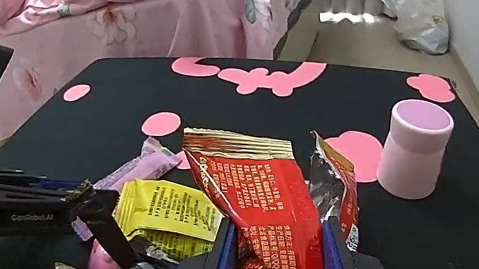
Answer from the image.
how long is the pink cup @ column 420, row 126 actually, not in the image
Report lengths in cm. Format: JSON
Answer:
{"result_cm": 7.9}
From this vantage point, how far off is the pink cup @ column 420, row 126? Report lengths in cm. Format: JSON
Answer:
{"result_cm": 24.4}
